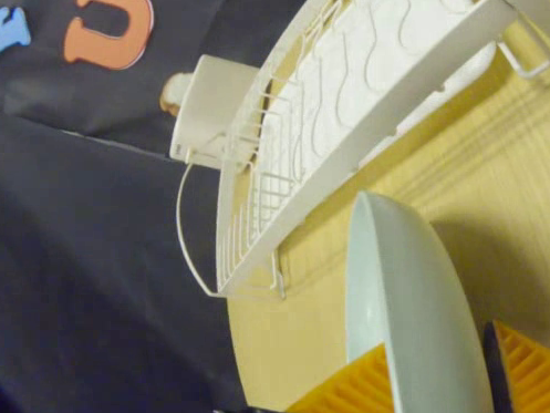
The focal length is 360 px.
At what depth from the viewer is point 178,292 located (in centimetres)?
112.9

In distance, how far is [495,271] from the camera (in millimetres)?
166

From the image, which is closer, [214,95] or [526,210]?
[526,210]

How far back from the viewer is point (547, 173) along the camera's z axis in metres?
0.14

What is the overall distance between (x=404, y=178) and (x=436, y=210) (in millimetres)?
48

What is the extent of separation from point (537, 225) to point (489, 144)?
0.07m

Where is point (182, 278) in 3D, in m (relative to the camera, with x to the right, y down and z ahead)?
(-0.335, 0.260, 1.142)

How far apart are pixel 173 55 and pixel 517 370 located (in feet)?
3.28

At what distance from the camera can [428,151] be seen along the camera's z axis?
233 mm

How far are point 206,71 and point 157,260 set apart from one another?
2.419 ft

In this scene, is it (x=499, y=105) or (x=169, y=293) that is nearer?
(x=499, y=105)

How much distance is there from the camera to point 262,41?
2.661 ft

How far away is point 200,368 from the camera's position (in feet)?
3.58

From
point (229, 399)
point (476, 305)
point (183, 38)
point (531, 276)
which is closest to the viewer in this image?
point (531, 276)

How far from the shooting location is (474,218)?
0.608 feet

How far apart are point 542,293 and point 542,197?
0.06 metres

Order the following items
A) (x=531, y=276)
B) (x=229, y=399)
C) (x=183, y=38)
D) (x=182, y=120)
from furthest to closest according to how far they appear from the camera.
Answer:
1. (x=229, y=399)
2. (x=183, y=38)
3. (x=182, y=120)
4. (x=531, y=276)

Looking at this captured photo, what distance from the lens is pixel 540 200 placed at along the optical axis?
5.60 inches

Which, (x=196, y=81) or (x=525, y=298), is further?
(x=196, y=81)

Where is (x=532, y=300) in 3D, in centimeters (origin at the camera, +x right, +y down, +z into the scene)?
(12.3, 5.9, 13.9)

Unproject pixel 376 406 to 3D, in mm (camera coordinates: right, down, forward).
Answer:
(21, 66, 86)

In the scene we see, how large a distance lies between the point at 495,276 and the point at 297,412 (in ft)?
0.47

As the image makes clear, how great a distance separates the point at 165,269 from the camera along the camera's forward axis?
44.73 inches
